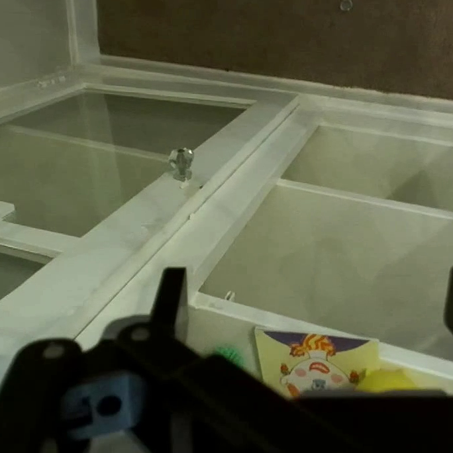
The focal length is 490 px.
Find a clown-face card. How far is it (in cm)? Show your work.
Location: (309, 362)
Edge pixels: (259, 360), (369, 372)
Size in pixels = √((369 − 259)² + (372 − 360)²) = 111 px
Actual size ≈ 9.3 cm
Depth = focal length × actual size ÷ size in pixels = 490 × 9.3 ÷ 111 = 41.1 cm
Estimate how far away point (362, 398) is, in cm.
9.6
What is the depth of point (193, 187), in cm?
53.7
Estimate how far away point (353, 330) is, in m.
0.72
